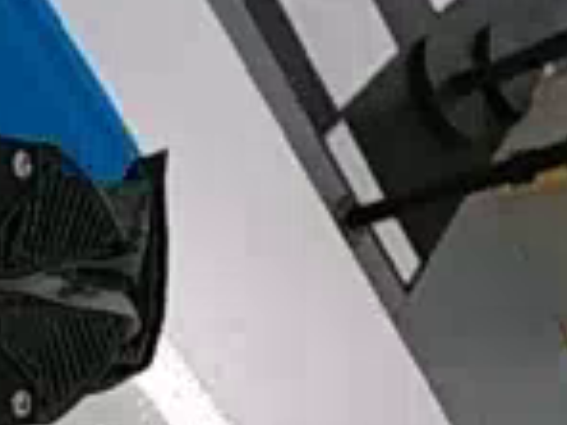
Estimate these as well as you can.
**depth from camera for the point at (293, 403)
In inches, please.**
I'd estimate 17.8 in.

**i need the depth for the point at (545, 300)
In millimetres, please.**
Around 2609 mm.

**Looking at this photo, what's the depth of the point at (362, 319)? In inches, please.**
Estimated at 20.3 in.

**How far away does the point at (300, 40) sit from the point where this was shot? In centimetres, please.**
Estimated at 192.4 cm.

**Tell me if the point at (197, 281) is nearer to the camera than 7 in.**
no

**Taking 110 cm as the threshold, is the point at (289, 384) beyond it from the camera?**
no

